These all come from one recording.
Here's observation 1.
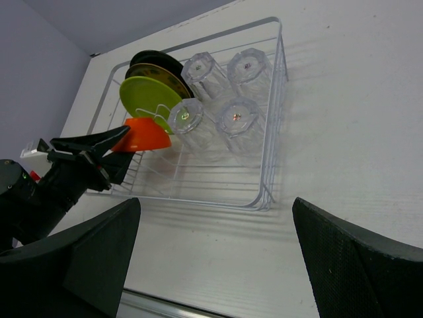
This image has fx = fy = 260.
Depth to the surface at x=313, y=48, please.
From the lens, the surface at x=313, y=48 is about 48.6 cm away.

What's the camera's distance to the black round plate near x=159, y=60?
The depth at the black round plate near x=159, y=60 is 48.4 cm.

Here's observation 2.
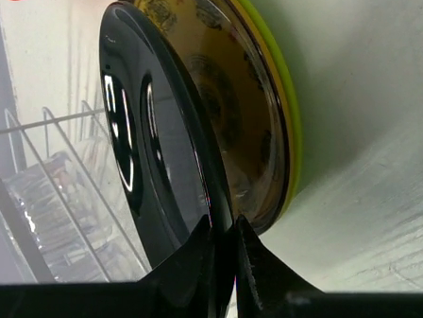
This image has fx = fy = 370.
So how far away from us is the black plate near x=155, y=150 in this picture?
Seen from the camera, the black plate near x=155, y=150 lies at a depth of 20.1 cm.

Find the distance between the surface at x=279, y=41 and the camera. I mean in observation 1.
The distance from the camera to the surface at x=279, y=41 is 38.6 cm.

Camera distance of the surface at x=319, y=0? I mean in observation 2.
As far as I can tell, the surface at x=319, y=0 is 14.0 cm from the camera.

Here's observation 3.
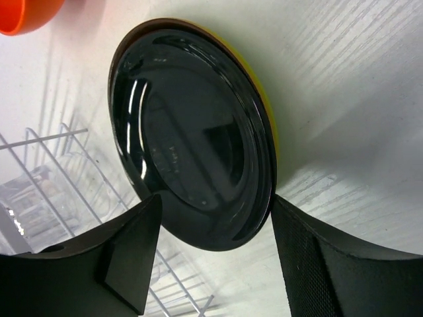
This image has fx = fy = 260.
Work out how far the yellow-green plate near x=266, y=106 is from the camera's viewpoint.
Along the camera's viewing axis, the yellow-green plate near x=266, y=106 is 13.2 cm out.

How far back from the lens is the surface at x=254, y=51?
The estimated depth of the surface at x=254, y=51 from the camera is 15.1 cm.

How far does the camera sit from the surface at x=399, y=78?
The surface at x=399, y=78 appears at a camera distance of 11.6 cm.

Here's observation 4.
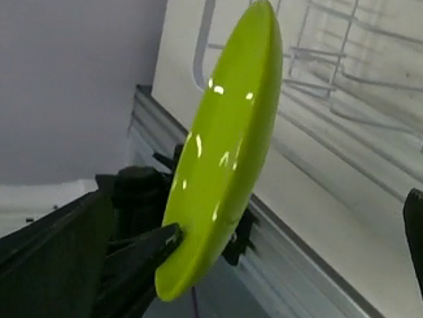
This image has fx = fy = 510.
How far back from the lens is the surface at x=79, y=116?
The surface at x=79, y=116 lies at roughly 85.2 cm from the camera.

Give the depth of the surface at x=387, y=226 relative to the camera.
The camera sees the surface at x=387, y=226 at a depth of 39.7 cm.

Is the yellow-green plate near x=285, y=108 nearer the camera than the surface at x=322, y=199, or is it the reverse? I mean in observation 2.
Between the yellow-green plate near x=285, y=108 and the surface at x=322, y=199, the one more in the foreground is the yellow-green plate near x=285, y=108.

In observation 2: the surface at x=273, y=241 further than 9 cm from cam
yes

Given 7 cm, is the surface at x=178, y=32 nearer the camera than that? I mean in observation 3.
no

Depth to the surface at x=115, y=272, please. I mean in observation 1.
The camera's distance to the surface at x=115, y=272 comes out to 11.3 cm.

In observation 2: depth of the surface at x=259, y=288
The camera's distance to the surface at x=259, y=288 comes out to 7.6 cm.

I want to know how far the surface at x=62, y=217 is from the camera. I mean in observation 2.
The depth at the surface at x=62, y=217 is 30.0 cm.

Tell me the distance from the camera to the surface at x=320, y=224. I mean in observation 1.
The depth of the surface at x=320, y=224 is 10.8 cm.

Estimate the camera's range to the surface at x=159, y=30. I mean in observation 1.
The surface at x=159, y=30 is at a depth of 80.6 cm.

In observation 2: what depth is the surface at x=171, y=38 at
Along the camera's viewing axis, the surface at x=171, y=38 is 20.6 cm out.

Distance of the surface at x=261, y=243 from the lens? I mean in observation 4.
As far as I can tell, the surface at x=261, y=243 is 54.8 cm from the camera.

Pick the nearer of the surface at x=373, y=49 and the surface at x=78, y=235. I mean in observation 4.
Looking at the surface at x=373, y=49 and the surface at x=78, y=235, what sits nearer the lens is the surface at x=78, y=235.

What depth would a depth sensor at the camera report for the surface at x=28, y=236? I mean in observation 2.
The photo places the surface at x=28, y=236 at a depth of 25.4 cm.

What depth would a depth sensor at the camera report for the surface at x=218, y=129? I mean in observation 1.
The z-distance from the camera to the surface at x=218, y=129 is 37.8 cm.

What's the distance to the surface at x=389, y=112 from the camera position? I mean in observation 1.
The camera sees the surface at x=389, y=112 at a depth of 37.5 cm.

